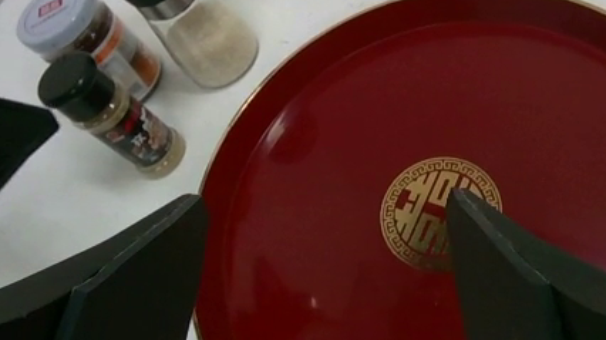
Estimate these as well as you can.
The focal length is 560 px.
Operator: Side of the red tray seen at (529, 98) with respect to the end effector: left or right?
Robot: Right.
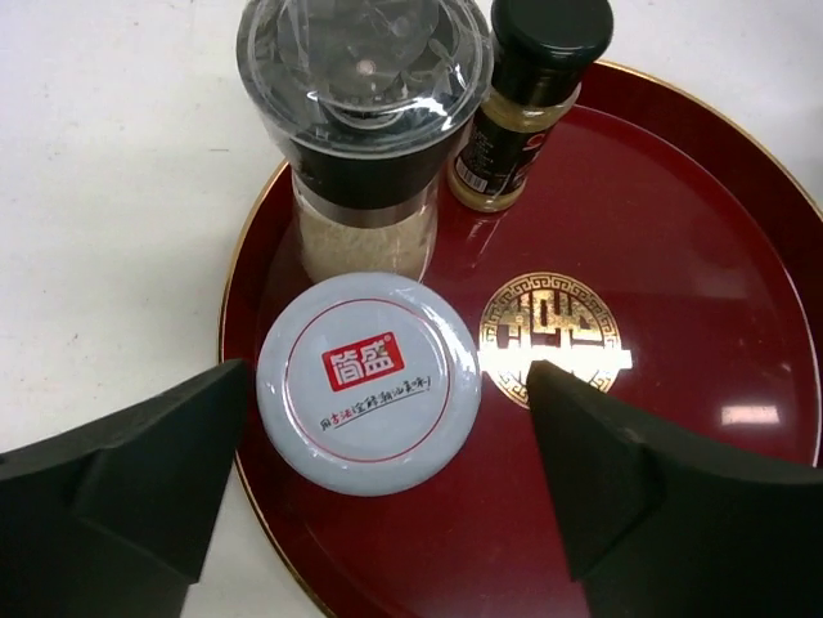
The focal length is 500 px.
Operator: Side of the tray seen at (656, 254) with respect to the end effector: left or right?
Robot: Right.
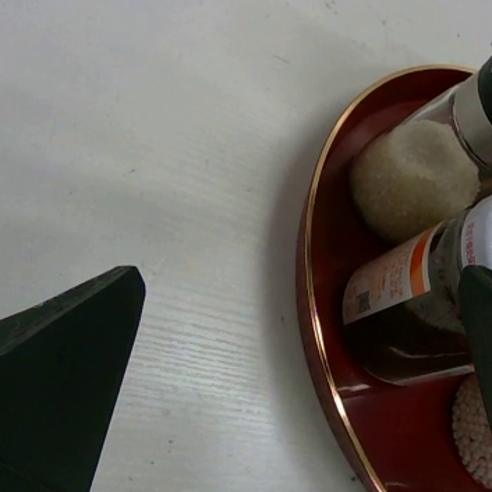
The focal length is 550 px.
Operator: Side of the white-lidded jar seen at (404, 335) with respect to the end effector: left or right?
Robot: Right.
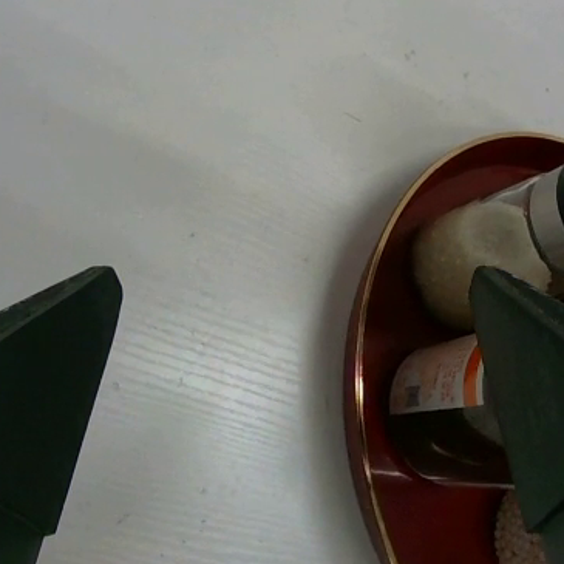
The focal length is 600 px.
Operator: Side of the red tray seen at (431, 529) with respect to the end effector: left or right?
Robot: Right.
